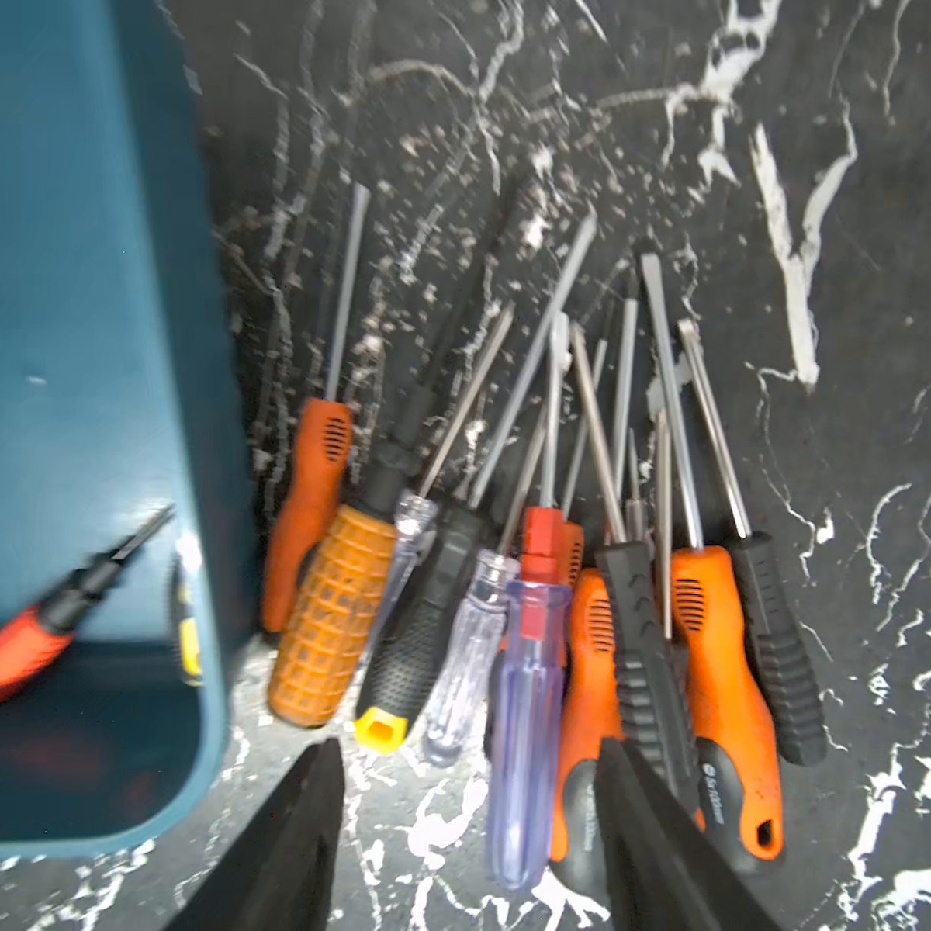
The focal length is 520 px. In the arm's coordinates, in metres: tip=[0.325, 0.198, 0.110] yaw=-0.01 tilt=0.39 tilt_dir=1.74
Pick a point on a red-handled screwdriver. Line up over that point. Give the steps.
Red-handled screwdriver: at (16, 655)
Where the gripper would land: (496, 604)
Offset right in the picture ≈ -0.175 m
Offset up in the picture ≈ -0.021 m
Picture right, in the arm's axes = (cos(yaw), sin(yaw)) = (cos(-0.01), sin(-0.01)) = (1.000, -0.010)
Picture up, in the arm's axes = (-sin(yaw), cos(yaw)) = (0.010, 1.000)
Move = offset right * picture right + offset up * picture up = -0.175 * (1.000, -0.010) + (-0.021) * (0.010, 1.000) = (-0.175, -0.019) m
Target = tip + move = (0.325, 0.198) + (-0.175, -0.019) = (0.150, 0.179) m
Length of the move = sqrt((-0.175)^2 + (-0.019)^2) = 0.176 m
Lined up to begin with (within 0.02 m)? 0.176 >= 0.02, so no
